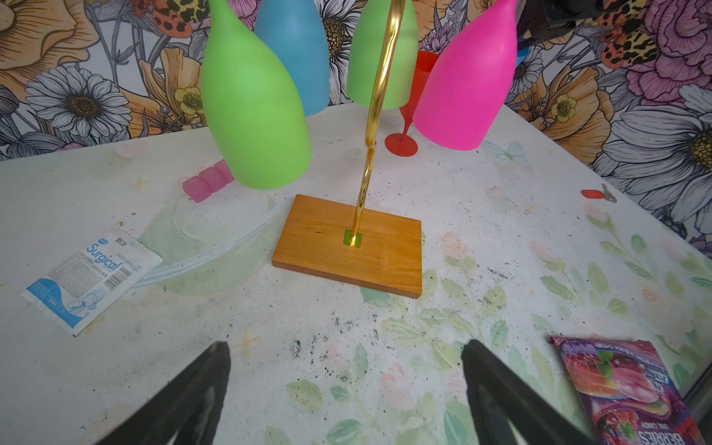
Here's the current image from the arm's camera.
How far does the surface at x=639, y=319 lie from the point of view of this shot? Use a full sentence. The surface at x=639, y=319 has a depth from the camera of 0.378 meters.
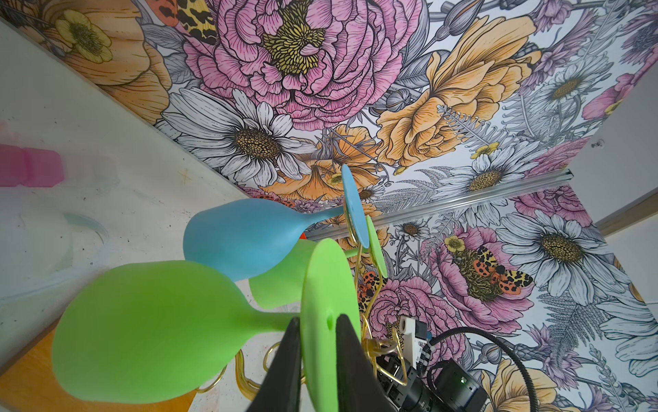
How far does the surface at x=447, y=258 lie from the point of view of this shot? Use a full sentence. The surface at x=447, y=258 has a depth from the camera of 0.833 meters.
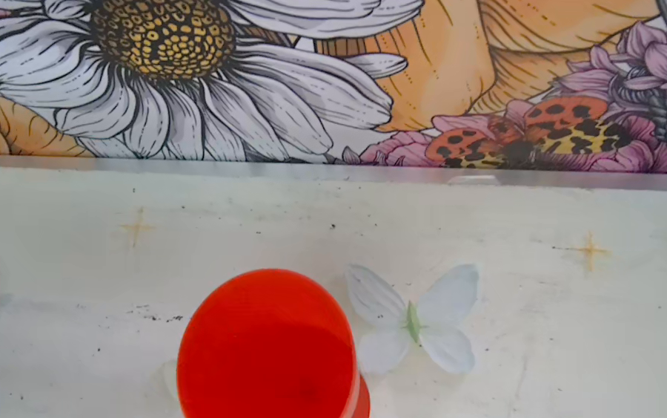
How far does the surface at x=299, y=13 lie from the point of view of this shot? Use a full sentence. The surface at x=299, y=13 has a depth from the camera of 0.331 meters.
